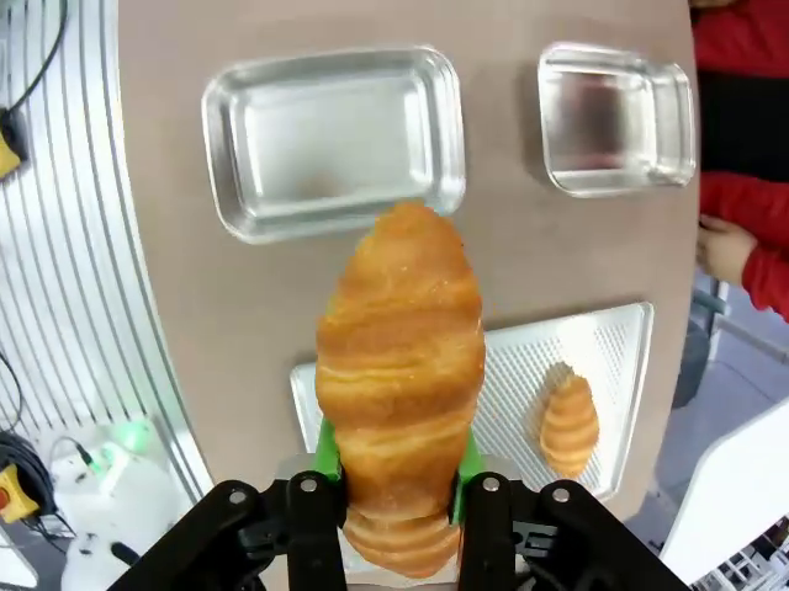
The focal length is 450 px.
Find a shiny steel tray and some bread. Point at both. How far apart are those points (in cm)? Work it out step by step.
Shiny steel tray: at (318, 140), depth ≈ 34.4 cm
Bread: at (401, 344), depth ≈ 11.0 cm
Difference in the image plane ≈ 15.7 cm
Depth difference = 34.4 - 11.0 = 23.4 cm
Distance = √(difference in the image plane² + depth difference²) = √(15.7² + 23.4²) = 28.2 cm
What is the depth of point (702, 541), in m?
0.76
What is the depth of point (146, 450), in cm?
53.8
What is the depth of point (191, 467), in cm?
58.1
